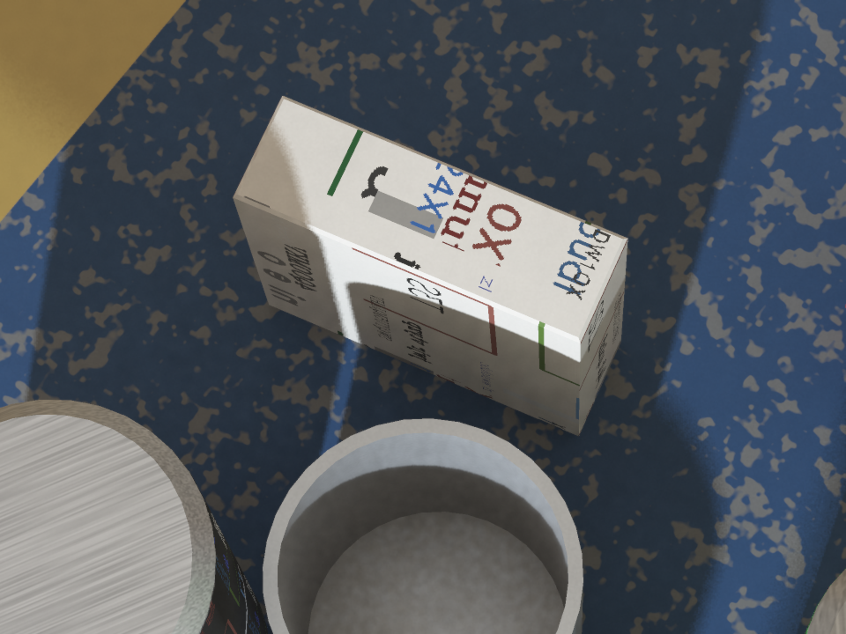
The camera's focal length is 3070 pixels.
By my estimate, the box near (434, 264) is 639 mm from the camera.
The vector from the spot at pixel (519, 495) to the box near (434, 264) has a length of 55 mm.
The spot at pixel (743, 213) is at a depth of 727 mm.
The estimated distance from the spot at pixel (283, 161) to the spot at pixel (44, 532) is 104 mm.
The spot at pixel (689, 438) has a depth from the camera of 713 mm.
The z-distance from the camera to the spot at pixel (519, 495) is 656 mm.
